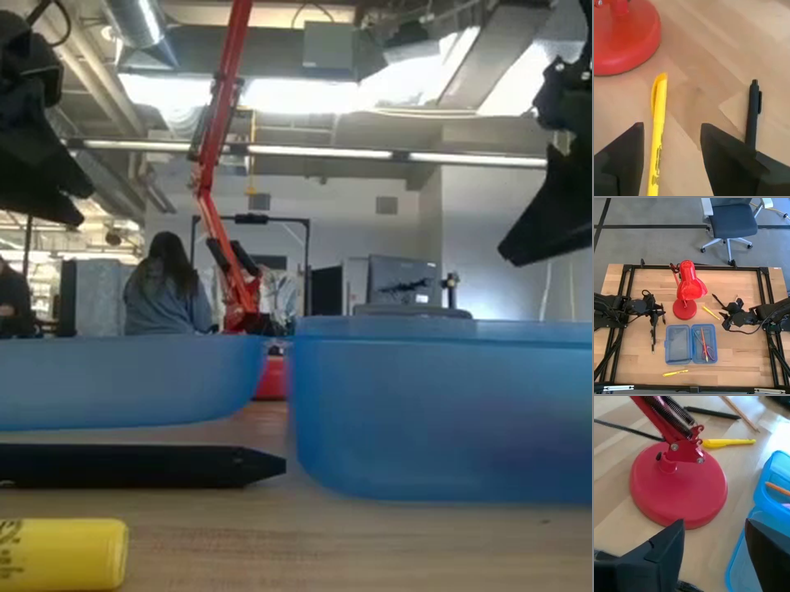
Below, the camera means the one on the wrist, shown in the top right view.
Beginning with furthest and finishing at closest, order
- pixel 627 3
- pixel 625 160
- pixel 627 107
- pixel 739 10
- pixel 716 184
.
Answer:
pixel 739 10 > pixel 627 3 > pixel 627 107 > pixel 716 184 > pixel 625 160

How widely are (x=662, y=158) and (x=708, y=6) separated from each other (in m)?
0.257

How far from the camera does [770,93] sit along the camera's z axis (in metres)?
0.263

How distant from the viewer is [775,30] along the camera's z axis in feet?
1.081

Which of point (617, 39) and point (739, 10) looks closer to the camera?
point (617, 39)

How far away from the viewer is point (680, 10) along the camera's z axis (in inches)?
13.28

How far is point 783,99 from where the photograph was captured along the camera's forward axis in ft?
0.853

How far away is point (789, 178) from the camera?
0.062 meters

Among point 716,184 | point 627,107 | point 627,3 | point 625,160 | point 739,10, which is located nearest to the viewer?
point 625,160

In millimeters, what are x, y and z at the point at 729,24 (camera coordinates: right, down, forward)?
(53, -107, 328)

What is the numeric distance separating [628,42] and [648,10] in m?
0.066

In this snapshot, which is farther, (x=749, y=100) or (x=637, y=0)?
(x=637, y=0)

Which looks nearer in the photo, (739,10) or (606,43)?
(606,43)

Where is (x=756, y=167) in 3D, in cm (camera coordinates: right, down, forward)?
(1.9, 2.0, 6.7)

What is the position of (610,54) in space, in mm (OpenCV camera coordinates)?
(-94, -51, 237)

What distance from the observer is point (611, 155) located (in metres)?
0.066

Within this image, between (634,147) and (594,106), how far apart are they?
0.172 m

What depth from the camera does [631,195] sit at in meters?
0.074

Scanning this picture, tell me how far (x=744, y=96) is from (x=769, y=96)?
2.9cm

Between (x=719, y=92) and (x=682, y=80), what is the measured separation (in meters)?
0.045

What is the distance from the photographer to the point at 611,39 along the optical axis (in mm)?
250

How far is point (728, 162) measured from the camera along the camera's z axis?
7.7cm

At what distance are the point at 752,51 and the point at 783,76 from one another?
5.0 centimetres
